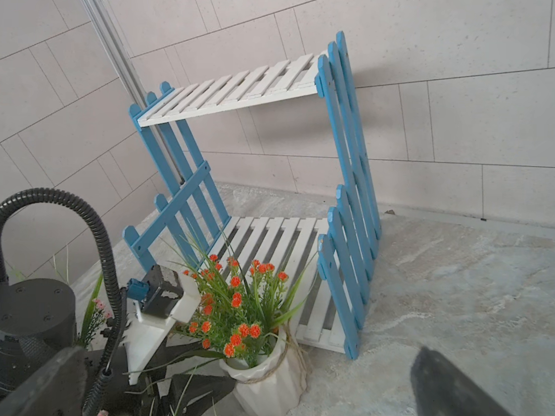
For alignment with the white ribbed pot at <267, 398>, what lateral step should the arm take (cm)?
Roughly 1.9 centimetres to the right.
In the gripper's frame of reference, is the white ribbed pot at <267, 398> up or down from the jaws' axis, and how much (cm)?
It's 27.8 centimetres down in the gripper's frame.
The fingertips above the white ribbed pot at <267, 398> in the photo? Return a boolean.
True.
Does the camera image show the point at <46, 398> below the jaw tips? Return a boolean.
True.
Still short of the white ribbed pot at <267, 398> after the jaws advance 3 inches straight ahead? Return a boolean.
true
